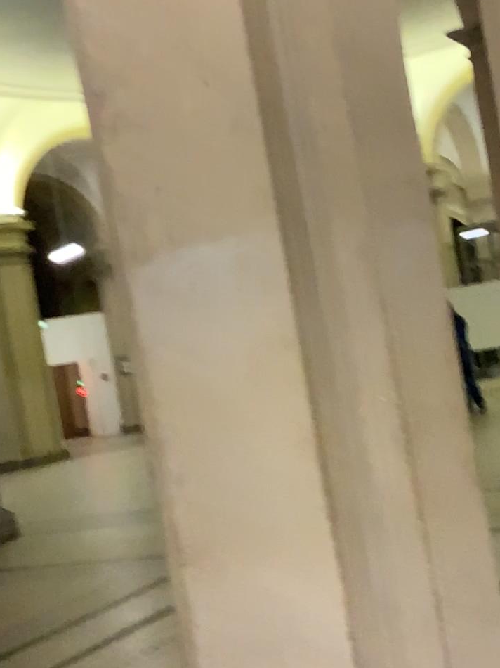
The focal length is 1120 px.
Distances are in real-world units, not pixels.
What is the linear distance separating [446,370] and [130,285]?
1011mm

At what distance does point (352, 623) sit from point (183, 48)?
169cm

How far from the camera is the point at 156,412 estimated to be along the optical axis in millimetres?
3483

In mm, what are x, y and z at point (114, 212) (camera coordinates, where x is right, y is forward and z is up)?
(-406, 3408, 367)

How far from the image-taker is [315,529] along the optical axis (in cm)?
311

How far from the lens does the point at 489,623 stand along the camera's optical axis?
10.8 ft

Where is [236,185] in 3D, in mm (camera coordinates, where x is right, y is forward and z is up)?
(-38, 3150, 414)

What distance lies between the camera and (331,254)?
10.5ft

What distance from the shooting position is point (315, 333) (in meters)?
3.21

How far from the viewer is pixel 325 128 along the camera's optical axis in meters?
3.19

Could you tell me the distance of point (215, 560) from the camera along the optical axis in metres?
3.28

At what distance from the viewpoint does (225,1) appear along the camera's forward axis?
313 centimetres

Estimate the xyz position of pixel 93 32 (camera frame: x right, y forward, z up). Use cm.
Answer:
(-46, 334, 89)

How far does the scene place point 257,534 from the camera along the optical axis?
319 cm
